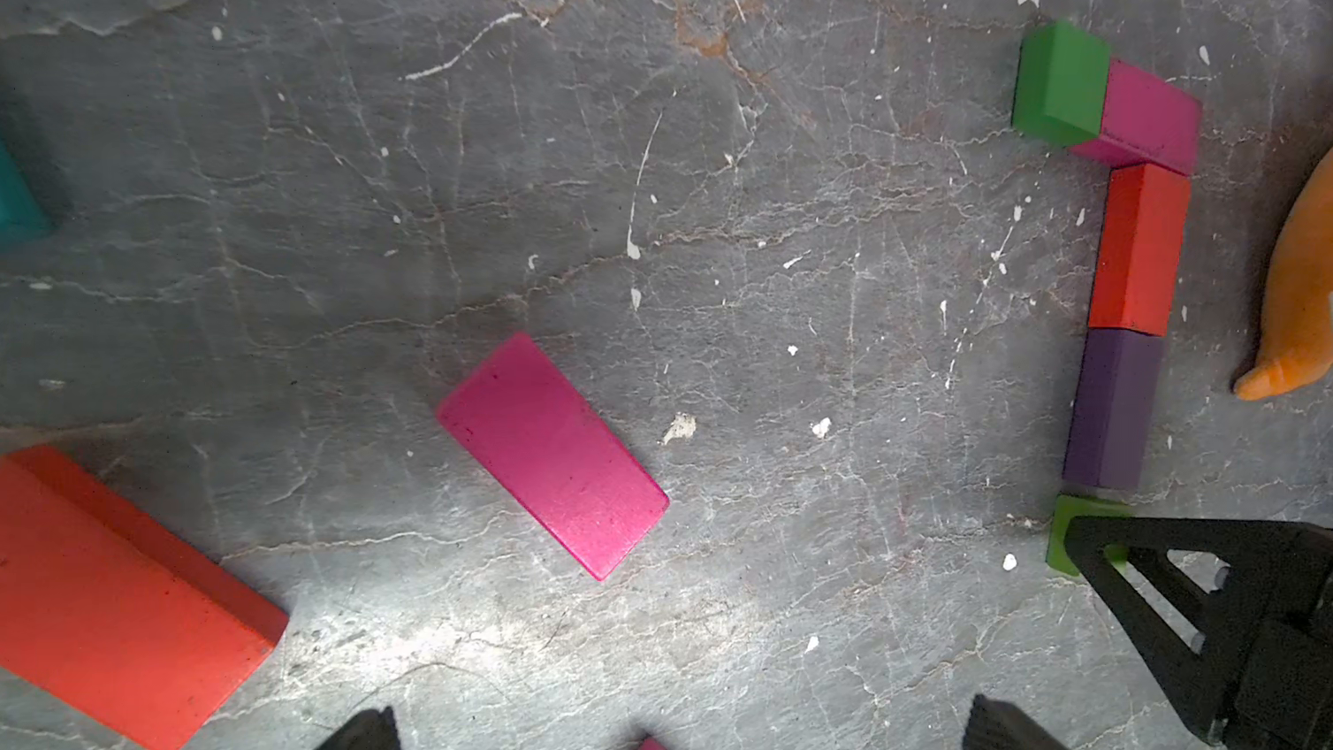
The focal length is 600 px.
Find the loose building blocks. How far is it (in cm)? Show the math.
Position in the image: (555, 455)
Endpoints: (474, 370), (642, 539)
Size in pixels = sqrt((642 - 474)^2 + (539 - 370)^2) = 238 px
True size ≈ 6.0 cm
Depth = focal length * true size / size in pixels = 600 * 6.0 / 238 = 15.1 cm
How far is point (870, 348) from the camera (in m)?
0.204
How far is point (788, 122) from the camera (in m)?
0.182
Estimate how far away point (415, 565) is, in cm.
15.5
